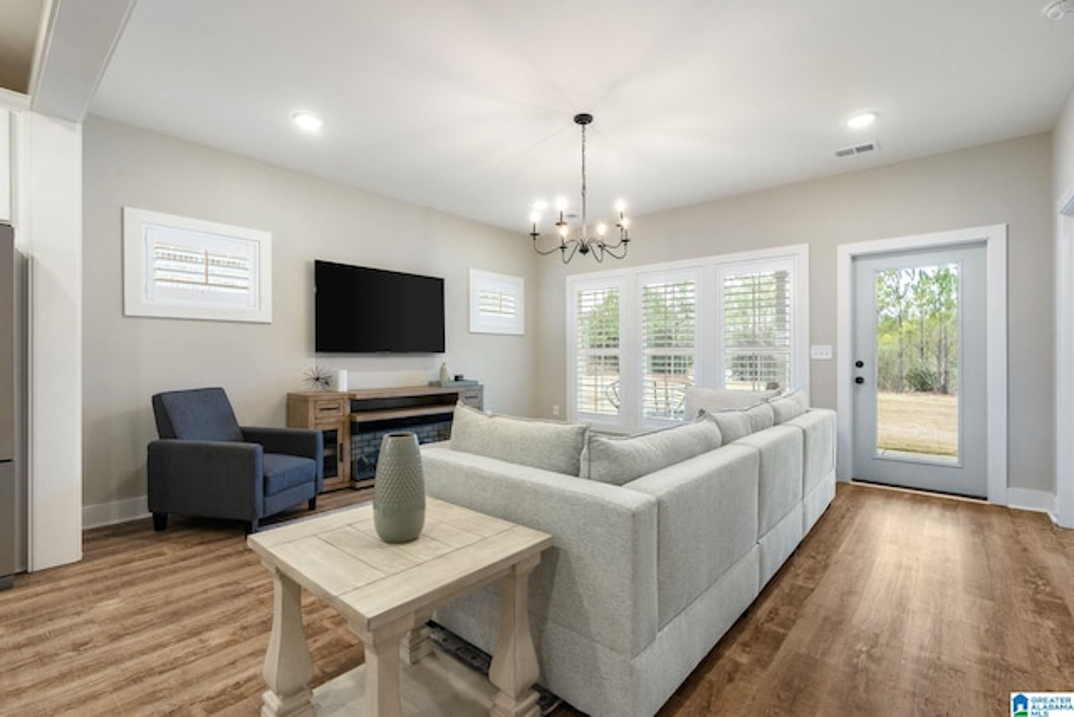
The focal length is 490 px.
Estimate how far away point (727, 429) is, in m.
2.432
